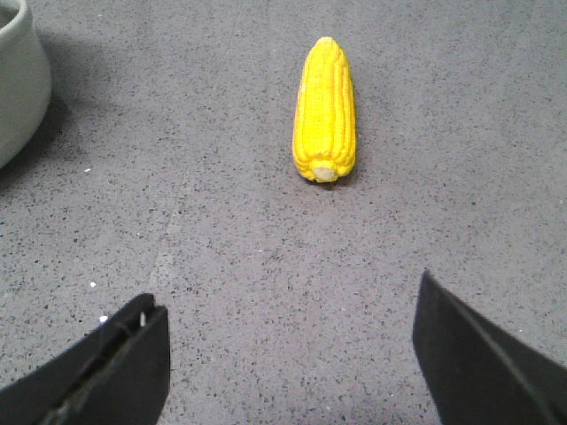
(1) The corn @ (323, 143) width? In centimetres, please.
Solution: 4.9 centimetres, roughly.
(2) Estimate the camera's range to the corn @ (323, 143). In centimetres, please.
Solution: Around 33.3 centimetres.
